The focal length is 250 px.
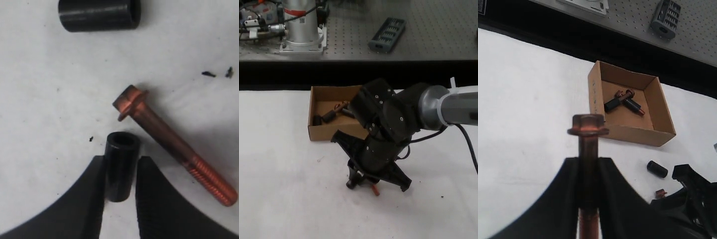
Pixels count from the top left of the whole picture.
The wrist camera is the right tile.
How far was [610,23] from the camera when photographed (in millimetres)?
557

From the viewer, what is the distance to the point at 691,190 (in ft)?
0.965

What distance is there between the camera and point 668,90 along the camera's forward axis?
612 mm

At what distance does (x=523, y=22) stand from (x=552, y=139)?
0.935ft

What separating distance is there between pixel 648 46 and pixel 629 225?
57.6 centimetres

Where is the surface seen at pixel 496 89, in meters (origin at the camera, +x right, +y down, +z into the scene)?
(-0.170, -0.050, 0.404)

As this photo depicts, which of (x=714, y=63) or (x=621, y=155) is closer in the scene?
(x=621, y=155)

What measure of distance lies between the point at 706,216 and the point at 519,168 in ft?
0.803

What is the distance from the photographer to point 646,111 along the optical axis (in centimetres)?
52.9

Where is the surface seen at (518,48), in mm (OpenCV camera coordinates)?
(-155, -140, 473)

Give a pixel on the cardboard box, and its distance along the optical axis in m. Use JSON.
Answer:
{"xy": [632, 134], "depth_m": 0.443}

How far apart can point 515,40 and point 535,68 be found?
0.248 feet

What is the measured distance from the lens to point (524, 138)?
38.0 centimetres

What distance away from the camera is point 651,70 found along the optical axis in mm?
654

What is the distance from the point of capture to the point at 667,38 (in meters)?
0.634

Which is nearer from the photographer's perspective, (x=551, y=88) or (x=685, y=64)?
(x=551, y=88)

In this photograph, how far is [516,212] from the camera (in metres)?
0.320

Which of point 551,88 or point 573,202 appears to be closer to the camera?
point 573,202
